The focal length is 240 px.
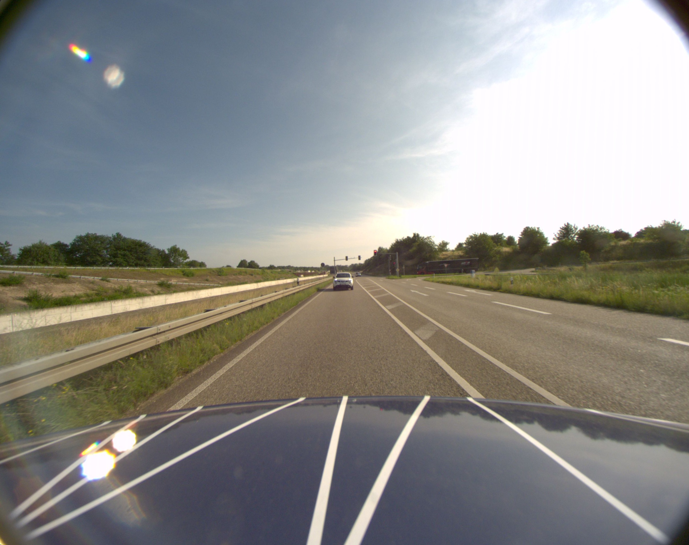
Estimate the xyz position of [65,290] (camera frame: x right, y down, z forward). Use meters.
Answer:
(-45.46, 2.55, 39.22)

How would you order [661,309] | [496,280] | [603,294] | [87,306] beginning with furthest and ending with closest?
[87,306], [496,280], [603,294], [661,309]

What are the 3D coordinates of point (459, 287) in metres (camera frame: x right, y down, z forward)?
(10.65, 1.09, 22.65)

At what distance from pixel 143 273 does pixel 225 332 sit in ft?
267

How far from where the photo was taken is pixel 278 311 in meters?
9.71

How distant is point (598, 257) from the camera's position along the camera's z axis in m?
68.5

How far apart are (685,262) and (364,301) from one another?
8398 centimetres

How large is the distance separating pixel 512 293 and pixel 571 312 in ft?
24.0

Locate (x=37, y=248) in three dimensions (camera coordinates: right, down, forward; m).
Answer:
(-82.55, -7.26, 64.83)

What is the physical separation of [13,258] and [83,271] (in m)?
30.1

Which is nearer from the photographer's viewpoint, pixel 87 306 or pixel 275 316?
pixel 275 316

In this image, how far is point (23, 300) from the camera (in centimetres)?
3290

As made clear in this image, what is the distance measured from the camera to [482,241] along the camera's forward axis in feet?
249

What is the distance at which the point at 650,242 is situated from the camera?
69840 mm

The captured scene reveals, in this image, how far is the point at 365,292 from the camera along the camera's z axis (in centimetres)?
1869

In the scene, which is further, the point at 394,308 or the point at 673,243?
the point at 673,243

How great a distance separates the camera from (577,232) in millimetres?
73941

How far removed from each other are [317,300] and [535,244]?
273 ft

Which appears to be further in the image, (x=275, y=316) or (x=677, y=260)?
(x=677, y=260)

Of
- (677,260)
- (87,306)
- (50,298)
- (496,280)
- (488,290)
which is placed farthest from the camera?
(677,260)

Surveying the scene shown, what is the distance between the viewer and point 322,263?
35.8m

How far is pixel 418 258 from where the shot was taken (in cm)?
7856

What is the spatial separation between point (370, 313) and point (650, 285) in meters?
12.2
